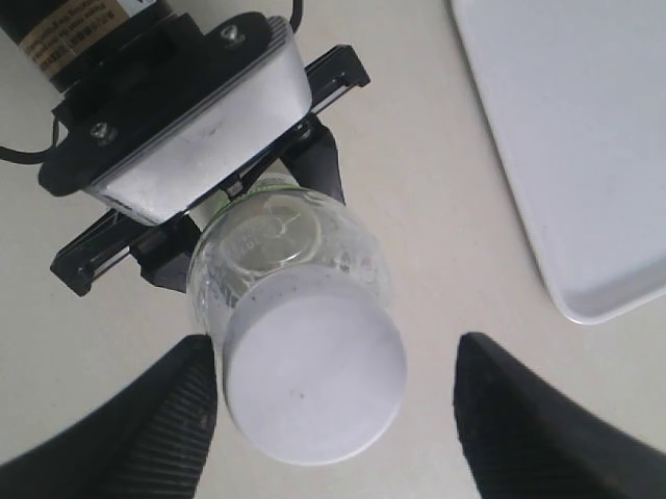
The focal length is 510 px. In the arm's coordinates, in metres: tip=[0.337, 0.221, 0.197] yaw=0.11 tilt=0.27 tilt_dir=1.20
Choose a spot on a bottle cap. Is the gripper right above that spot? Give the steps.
Bottle cap: at (315, 390)
Where the gripper would land: (338, 371)
Gap right in the image ≈ -0.007 m
Gap up in the image ≈ 0.003 m
Image right, in the arm's axes = (cos(yaw), sin(yaw)) = (cos(0.11), sin(0.11)) = (0.994, 0.110)
Image up, in the arm's axes = (-sin(yaw), cos(yaw)) = (-0.110, 0.994)
Move = gap right × image right + gap up × image up = -0.007 × (0.994, 0.110) + 0.003 × (-0.110, 0.994) = (-0.007, 0.002) m
Goal = tip + move = (0.337, 0.221) + (-0.007, 0.002) = (0.330, 0.223) m
Length of the move = √((-0.007)² + 0.002²) = 0.007 m
Lined up (within 0.02 m)? 0.007 < 0.02, so yes
